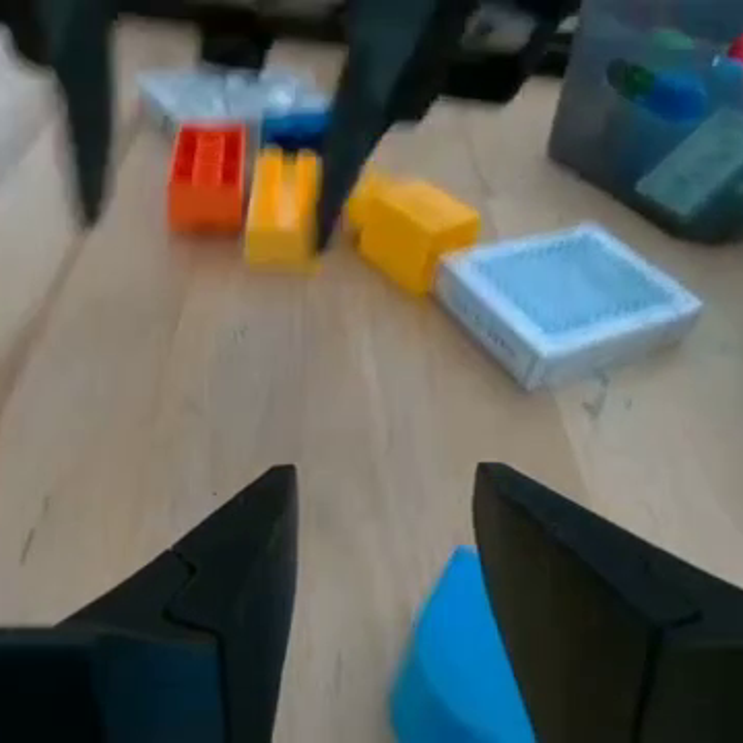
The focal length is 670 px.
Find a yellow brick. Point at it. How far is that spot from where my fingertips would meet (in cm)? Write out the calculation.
Where the fingertips would meet: at (383, 488), depth ~ 10.9 cm
Yellow brick: at (424, 225), depth ~ 26.6 cm
Ahead = object depth - fingertip depth = 26.6 - 10.9 = 15.7 cm
Right of the fingertips ~ 3.1 cm
Down from the fingertips ~ -7.8 cm
Total distance = sqrt(ahead**2 + right**2 + down**2) = sqrt(15.7**2 + 3.1**2 + (-7.8)**2) = 17.8 cm
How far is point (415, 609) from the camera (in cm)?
17.8
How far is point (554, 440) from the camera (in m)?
0.23
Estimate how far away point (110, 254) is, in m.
0.28
